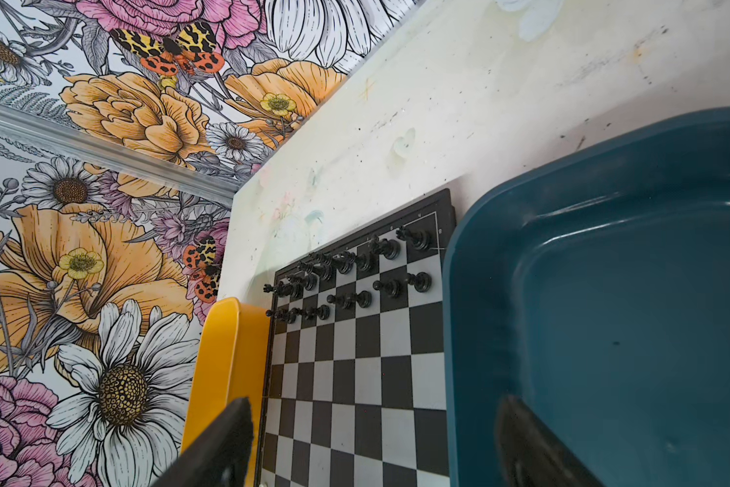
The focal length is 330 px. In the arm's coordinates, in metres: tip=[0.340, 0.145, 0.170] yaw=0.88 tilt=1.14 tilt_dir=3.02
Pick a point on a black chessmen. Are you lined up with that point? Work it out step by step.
Black chessmen: pixel (420, 240)
Going straight down, the gripper lands at: (577, 395)
Error right in the image ≈ -0.090 m
Error up in the image ≈ 0.110 m
Image right, in the arm's axes = (cos(yaw), sin(yaw)) = (cos(0.88), sin(0.88)) = (0.637, 0.771)
Image up, in the arm's axes = (-sin(yaw), cos(yaw)) = (-0.771, 0.637)
Move = error right * image right + error up * image up = -0.090 * (0.637, 0.771) + 0.110 * (-0.771, 0.637) = (-0.142, 0.001) m
Target = tip + move = (0.340, 0.145) + (-0.142, 0.001) = (0.198, 0.146) m
Length of the move = sqrt((-0.142)^2 + 0.001^2) = 0.142 m
Lined up (within 0.02 m)? 0.142 >= 0.02, so no
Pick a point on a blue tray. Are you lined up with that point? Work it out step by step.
Blue tray: pixel (649, 285)
Going straight down, the gripper lands at: (577, 395)
Error right in the image ≈ 0.047 m
Error up in the image ≈ 0.051 m
Image right, in the arm's axes = (cos(yaw), sin(yaw)) = (cos(0.88), sin(0.88)) = (0.637, 0.771)
Image up, in the arm's axes = (-sin(yaw), cos(yaw)) = (-0.771, 0.637)
Move = error right * image right + error up * image up = 0.047 * (0.637, 0.771) + 0.051 * (-0.771, 0.637) = (-0.009, 0.069) m
Target = tip + move = (0.340, 0.145) + (-0.009, 0.069) = (0.331, 0.214) m
Length of the move = sqrt((-0.009)^2 + 0.069^2) = 0.070 m
Lined up (within 0.02 m)? 0.070 >= 0.02, so no
